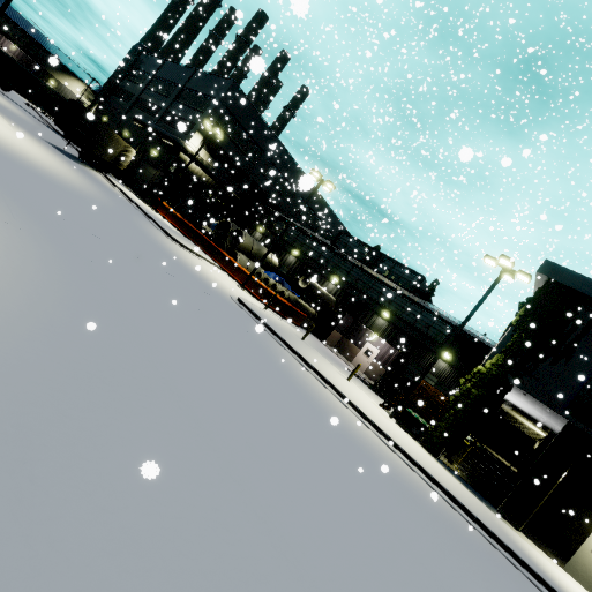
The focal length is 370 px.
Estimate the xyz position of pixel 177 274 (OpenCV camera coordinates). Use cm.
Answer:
(-521, -94, 1634)

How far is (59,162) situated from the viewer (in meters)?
22.9

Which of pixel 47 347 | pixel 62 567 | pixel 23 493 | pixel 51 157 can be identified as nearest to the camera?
pixel 62 567

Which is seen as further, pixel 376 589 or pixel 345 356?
pixel 345 356

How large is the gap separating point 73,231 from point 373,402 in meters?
16.0

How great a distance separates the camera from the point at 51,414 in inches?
160

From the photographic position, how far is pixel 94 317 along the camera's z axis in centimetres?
691

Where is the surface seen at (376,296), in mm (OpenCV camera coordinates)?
(7084, 38, 32187)

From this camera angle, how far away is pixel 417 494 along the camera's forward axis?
1086cm

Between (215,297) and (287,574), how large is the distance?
14218 mm

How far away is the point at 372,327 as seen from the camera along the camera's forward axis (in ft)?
103

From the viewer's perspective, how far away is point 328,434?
1024 centimetres

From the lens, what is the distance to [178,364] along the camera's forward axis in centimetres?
762

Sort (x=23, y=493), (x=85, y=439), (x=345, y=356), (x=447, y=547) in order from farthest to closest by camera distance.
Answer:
(x=345, y=356) > (x=447, y=547) > (x=85, y=439) > (x=23, y=493)

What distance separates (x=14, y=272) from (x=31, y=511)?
4.87 m

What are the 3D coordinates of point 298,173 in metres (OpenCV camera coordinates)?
(0.34, -15.94, 48.67)

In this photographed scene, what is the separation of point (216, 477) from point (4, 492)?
2.58 metres

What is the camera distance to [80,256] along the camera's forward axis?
9.57 meters

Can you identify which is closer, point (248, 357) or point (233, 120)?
point (248, 357)

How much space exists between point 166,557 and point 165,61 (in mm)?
55586

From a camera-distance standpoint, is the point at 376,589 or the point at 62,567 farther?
the point at 376,589

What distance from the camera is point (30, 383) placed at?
4.26 meters

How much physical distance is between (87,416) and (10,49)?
3269 inches
